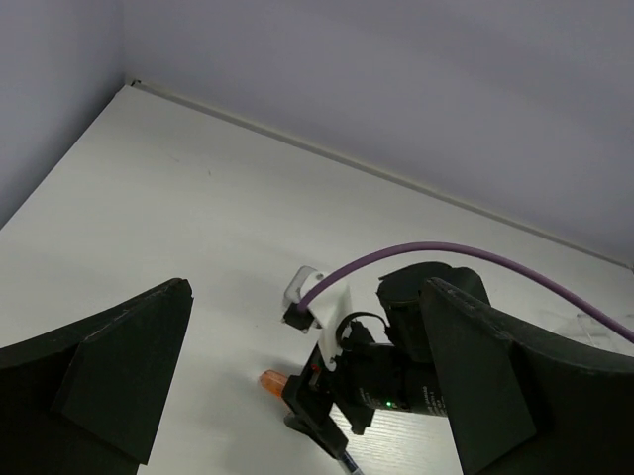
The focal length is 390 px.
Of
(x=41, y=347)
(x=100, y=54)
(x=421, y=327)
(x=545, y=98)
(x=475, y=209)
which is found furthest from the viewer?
(x=475, y=209)

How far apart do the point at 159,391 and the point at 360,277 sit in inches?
17.79

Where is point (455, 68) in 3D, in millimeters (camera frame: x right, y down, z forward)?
(213, -275, 605)

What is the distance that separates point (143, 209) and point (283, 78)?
32.3 cm

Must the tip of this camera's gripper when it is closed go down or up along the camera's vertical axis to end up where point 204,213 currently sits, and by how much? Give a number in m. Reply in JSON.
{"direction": "up", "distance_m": 0.057}

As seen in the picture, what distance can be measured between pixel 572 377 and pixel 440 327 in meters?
0.07

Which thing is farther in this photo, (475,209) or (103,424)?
(475,209)

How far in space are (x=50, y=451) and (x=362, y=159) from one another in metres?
0.72

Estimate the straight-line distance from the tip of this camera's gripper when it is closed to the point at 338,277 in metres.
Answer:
0.17

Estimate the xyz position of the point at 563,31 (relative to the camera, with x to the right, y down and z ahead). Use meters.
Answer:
(0.347, -0.302, 0.546)

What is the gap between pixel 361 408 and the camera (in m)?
0.33

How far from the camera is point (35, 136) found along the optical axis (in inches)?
18.56

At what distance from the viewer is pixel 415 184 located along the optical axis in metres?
0.77

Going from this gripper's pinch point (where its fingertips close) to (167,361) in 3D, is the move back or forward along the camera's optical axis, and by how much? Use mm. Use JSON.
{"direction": "back", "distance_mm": 21}

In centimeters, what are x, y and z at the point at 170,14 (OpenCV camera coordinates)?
(-22.8, -35.1, 58.7)

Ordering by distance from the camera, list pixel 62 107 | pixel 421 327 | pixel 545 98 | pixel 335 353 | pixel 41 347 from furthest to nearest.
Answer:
pixel 545 98 > pixel 62 107 > pixel 335 353 > pixel 421 327 > pixel 41 347

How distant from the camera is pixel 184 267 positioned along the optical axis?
0.47 meters

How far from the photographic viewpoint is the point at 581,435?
0.06m

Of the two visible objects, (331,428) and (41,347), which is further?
(331,428)

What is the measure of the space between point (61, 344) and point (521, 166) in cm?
79.8

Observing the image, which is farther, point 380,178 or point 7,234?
point 380,178

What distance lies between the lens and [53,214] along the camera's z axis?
1.489ft

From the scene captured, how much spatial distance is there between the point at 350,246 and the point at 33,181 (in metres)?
0.43

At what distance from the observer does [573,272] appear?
0.77m

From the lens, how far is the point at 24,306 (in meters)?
0.38

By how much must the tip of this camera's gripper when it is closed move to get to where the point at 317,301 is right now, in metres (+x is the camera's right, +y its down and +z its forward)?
(0.004, 0.029, 0.154)

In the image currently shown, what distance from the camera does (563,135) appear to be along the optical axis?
67.1 centimetres
